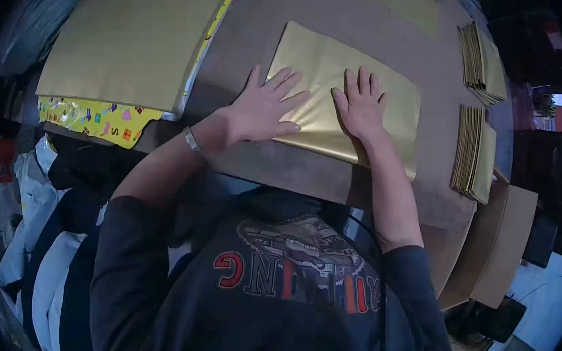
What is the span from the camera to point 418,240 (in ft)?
0.894

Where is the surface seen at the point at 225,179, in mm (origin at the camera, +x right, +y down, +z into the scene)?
(-118, 7, 430)

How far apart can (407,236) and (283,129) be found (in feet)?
0.889

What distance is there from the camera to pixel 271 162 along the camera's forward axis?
37.0 cm

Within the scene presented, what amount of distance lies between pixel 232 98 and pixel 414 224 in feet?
1.223

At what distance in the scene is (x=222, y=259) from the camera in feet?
0.584

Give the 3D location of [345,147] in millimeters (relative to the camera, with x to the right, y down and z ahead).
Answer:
(118, -53, 370)

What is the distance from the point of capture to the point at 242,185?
1.423 ft

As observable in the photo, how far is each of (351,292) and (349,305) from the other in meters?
0.015

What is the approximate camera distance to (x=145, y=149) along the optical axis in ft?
1.051

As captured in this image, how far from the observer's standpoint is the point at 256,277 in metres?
0.173

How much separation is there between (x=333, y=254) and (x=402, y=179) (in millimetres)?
186

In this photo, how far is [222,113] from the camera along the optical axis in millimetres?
281

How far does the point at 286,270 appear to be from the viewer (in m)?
0.183

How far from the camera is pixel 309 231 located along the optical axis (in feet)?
0.957

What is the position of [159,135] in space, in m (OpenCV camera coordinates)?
(-0.220, -0.074, 0.326)
